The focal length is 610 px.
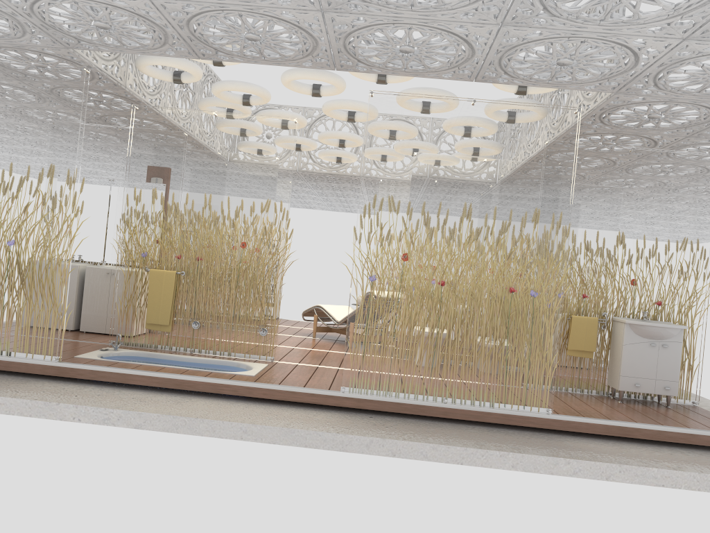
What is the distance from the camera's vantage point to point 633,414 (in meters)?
5.56

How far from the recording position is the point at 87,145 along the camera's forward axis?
7.95 meters

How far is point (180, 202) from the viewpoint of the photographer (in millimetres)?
6611

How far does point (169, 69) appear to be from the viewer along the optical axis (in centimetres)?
800

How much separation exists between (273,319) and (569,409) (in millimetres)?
3064

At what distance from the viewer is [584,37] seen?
4213 mm

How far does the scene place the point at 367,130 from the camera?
527cm

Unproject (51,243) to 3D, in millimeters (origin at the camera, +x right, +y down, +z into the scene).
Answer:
(-2660, -198, 5392)

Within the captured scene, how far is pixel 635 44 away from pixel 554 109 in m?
1.01

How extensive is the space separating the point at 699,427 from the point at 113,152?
7.22m

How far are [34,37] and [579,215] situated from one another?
5.43 m

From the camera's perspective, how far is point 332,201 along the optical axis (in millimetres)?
16243

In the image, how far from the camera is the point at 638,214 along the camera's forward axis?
6389mm

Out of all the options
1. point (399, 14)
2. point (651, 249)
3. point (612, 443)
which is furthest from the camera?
point (651, 249)

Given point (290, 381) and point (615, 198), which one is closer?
point (290, 381)

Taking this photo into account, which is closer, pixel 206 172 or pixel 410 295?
pixel 410 295

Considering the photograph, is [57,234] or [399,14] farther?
[57,234]

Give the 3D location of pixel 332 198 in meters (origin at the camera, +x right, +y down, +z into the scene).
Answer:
(-0.57, -1.71, 15.43)

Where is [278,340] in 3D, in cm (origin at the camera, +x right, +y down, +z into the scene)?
(-105, 101, 841)

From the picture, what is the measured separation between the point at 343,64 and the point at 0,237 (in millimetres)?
3364

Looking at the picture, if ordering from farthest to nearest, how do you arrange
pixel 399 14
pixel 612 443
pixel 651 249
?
pixel 651 249 > pixel 612 443 > pixel 399 14

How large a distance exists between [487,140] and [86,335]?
5024 millimetres

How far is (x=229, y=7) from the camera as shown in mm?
4289
